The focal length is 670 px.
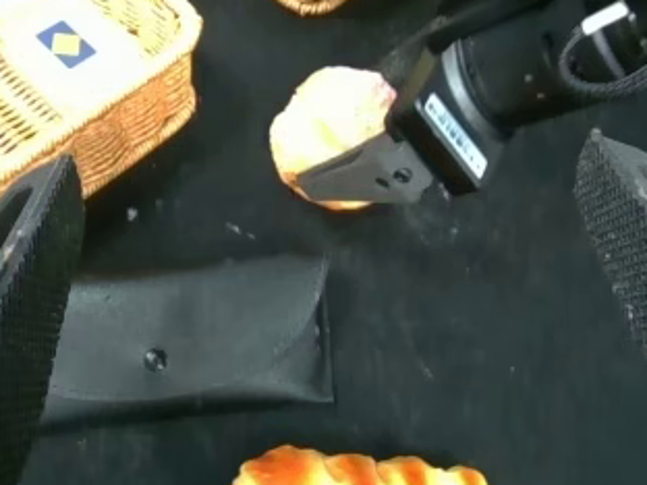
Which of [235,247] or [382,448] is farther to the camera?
[235,247]

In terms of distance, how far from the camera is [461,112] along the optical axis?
27.6 cm

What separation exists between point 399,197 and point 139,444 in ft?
0.531

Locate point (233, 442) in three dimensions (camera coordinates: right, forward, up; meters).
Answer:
(-0.042, 0.314, -0.092)

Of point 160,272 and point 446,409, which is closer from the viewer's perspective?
point 160,272

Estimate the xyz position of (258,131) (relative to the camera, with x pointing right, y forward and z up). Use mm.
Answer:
(-39, 393, 66)

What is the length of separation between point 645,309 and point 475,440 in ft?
0.802

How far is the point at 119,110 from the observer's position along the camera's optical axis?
0.326 meters

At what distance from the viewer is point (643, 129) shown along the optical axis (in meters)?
0.445

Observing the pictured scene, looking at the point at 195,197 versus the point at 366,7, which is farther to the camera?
the point at 366,7

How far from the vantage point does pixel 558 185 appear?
41.1 centimetres

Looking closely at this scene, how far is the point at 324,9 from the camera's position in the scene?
43.9 cm

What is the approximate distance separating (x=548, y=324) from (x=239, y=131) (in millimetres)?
202

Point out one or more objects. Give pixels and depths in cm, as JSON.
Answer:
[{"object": "case", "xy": [177, 361], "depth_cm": 29.6}]

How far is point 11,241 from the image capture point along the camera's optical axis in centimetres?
9.3

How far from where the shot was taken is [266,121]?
397mm

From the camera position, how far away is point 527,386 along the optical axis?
1.152 feet

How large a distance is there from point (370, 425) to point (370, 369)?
0.089 feet
